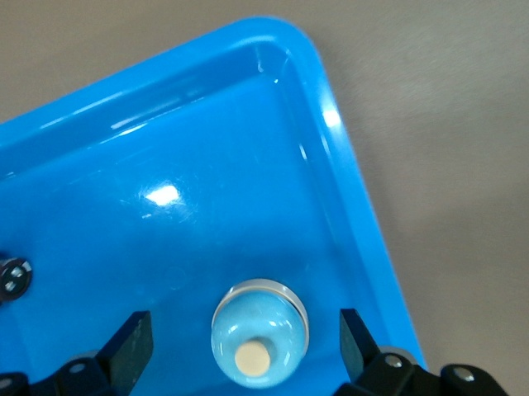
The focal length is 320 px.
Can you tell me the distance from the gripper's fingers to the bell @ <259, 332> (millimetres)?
21 millimeters
